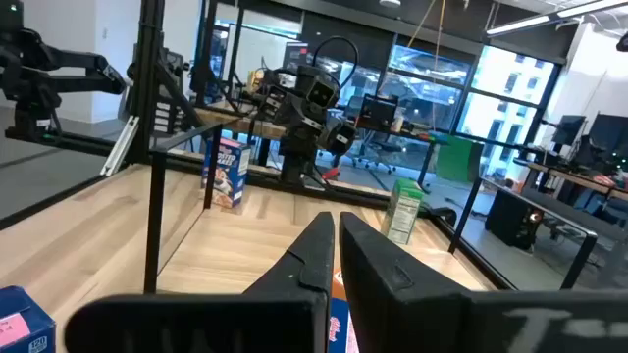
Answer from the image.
[request] How far is the surface at 160,52 from where the picture was taken? No need to be exact.
[reply] around 70 centimetres
[request] What's the range from the camera to the surface at 397,115? No need to be exact.
[reply] around 437 centimetres
[request] How much more remote from the camera is the surface at 285,145 than the surface at 127,291? No need to be exact.
[reply] around 43 centimetres
[request] What is the depth value of the surface at 220,45? No need to be exact.
[reply] around 364 centimetres
[request] How far do you reckon the surface at 285,145 is from the surface at 160,52? No need to be exact.
[reply] around 33 centimetres
[request] Kindly provide the distance between the surface at 220,45 and the surface at 127,291. No need to be exact.
[reply] around 378 centimetres
[request] Tell me the distance between the camera and the surface at 105,308. No need to be exact.
[reply] around 4 centimetres
